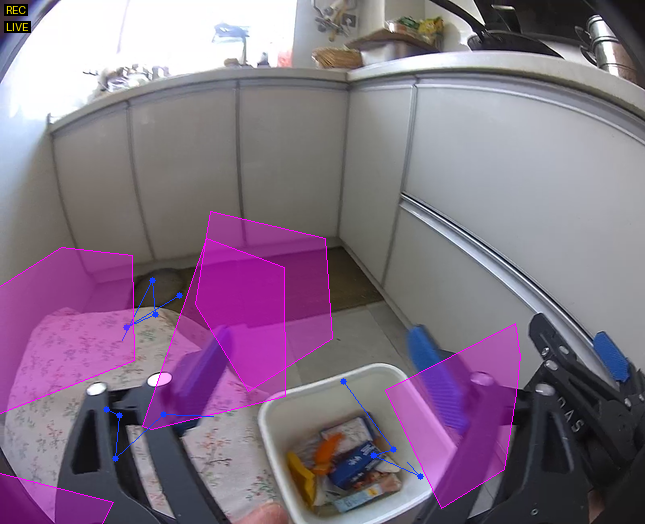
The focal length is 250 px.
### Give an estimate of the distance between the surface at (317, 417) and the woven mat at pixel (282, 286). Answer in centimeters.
about 58.4 centimetres

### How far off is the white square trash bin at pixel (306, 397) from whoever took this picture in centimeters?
about 31.9 centimetres

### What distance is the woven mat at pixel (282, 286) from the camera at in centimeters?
about 90.0 centimetres

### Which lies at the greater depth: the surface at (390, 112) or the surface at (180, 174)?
the surface at (180, 174)

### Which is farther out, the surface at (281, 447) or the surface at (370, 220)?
the surface at (370, 220)

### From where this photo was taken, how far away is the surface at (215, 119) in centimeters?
about 66.8 centimetres

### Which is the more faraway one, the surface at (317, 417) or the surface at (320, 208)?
the surface at (320, 208)

